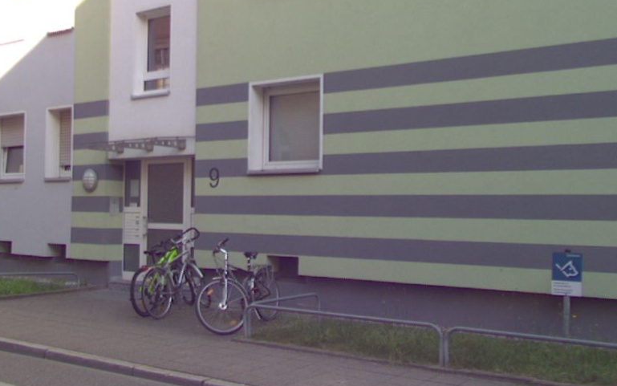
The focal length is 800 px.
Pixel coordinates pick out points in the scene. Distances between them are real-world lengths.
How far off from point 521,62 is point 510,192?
58.4 inches

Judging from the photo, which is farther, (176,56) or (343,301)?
(176,56)

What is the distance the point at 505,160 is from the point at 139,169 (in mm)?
6695

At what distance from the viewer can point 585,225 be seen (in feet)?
31.1

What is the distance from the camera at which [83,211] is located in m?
14.0

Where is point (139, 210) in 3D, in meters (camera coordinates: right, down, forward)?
(-2.98, 0.31, 13.86)

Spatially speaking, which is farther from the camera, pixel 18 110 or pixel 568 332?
pixel 18 110

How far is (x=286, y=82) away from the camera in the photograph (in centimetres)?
1173

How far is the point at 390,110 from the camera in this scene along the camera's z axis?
10.8 meters

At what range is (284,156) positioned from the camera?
12281 millimetres

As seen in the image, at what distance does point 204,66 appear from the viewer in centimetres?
1258

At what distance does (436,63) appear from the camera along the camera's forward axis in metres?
10.5

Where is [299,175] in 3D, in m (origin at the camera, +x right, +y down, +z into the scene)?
(-0.14, -0.25, 11.54)

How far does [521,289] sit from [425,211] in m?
1.48

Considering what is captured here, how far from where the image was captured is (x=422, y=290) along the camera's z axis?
1067 cm

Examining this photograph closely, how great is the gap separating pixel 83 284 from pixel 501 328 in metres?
7.42

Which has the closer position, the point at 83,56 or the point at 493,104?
the point at 493,104

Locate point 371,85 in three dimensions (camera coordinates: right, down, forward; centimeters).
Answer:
(81, -140, 1095)

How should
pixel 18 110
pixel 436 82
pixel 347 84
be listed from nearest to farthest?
pixel 436 82 → pixel 347 84 → pixel 18 110

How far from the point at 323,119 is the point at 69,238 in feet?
18.7

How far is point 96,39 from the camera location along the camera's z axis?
1399 cm

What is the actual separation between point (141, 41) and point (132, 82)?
2.39ft

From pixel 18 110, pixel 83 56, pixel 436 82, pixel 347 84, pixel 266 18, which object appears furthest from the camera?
pixel 18 110
